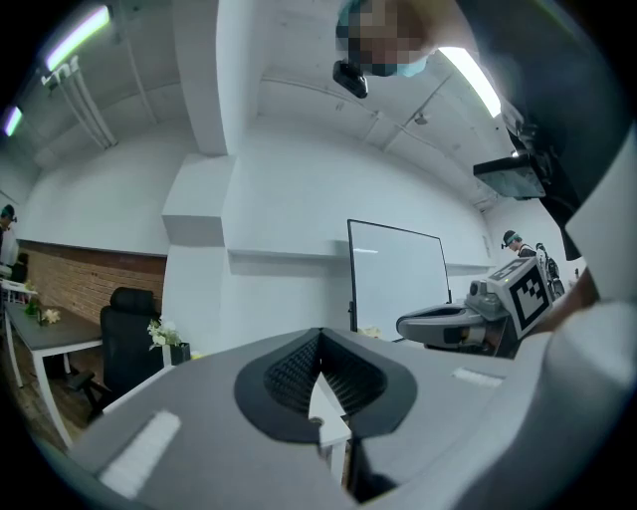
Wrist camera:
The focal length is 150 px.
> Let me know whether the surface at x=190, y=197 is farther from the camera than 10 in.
yes
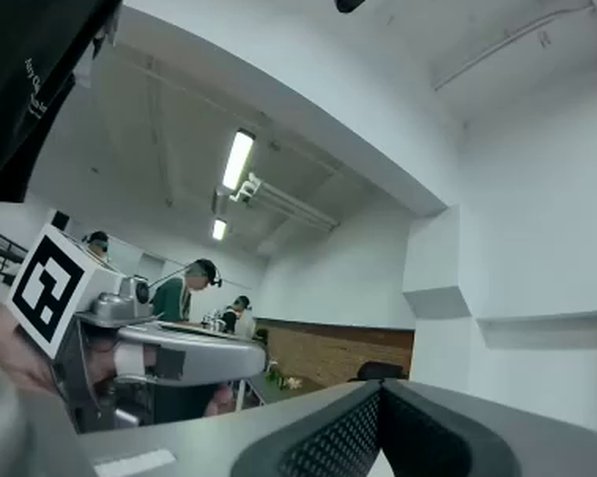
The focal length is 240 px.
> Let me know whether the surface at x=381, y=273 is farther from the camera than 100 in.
no
